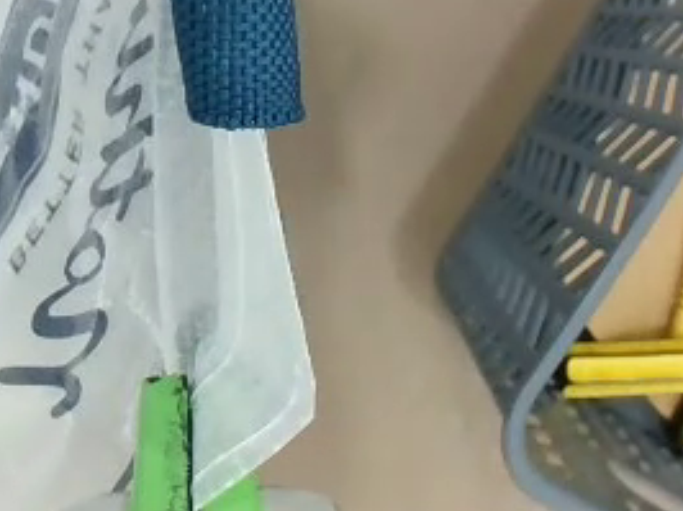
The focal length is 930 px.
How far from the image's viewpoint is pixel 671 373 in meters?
0.31

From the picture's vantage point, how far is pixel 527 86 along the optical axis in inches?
12.19

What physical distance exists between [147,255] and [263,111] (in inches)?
1.52

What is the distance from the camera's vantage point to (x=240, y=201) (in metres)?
0.14

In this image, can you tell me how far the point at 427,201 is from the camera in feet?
1.04

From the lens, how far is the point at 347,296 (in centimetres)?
32.1

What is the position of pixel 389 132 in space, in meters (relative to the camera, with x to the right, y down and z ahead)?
(0.016, -0.041, 0.307)

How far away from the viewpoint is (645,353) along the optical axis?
30.7 cm

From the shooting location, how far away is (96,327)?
6.80 inches

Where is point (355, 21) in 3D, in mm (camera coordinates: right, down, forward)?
(6, -75, 294)

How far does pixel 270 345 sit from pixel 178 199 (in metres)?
0.03

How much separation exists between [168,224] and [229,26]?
0.04 metres

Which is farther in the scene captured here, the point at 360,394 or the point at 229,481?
the point at 360,394

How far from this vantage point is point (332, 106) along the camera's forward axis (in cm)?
30.2

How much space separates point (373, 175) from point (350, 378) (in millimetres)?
73

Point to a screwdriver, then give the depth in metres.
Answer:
(648, 368), 0.306 metres
